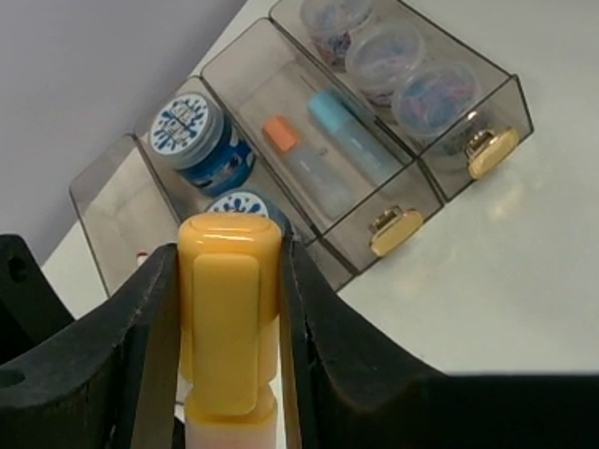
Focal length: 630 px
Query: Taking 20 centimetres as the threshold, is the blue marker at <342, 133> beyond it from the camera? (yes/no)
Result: Yes
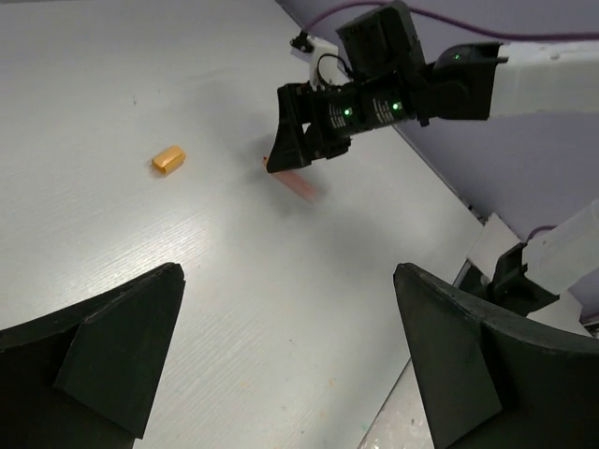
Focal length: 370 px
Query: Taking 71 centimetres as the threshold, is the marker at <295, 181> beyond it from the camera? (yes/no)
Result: No
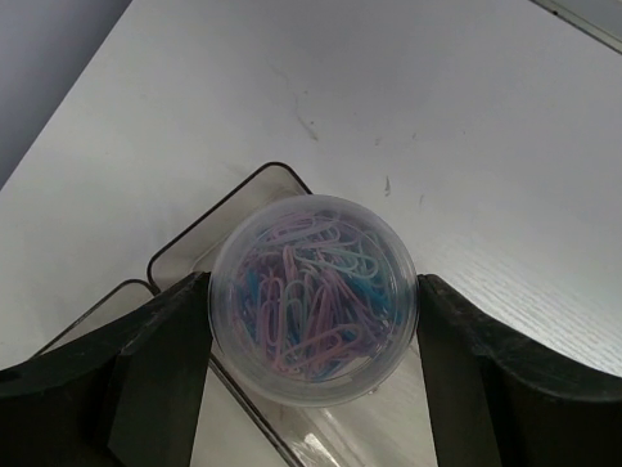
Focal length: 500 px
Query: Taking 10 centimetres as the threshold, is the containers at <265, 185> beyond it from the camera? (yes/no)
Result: Yes
